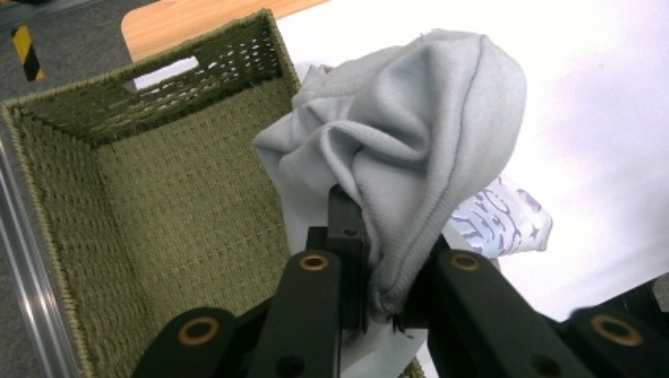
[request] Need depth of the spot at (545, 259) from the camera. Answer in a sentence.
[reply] The depth is 0.427 m.
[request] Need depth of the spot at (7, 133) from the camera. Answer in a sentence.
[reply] The depth is 1.094 m.
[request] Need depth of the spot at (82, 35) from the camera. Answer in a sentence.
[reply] The depth is 1.111 m.
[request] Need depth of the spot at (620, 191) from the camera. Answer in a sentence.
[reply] The depth is 0.441 m.
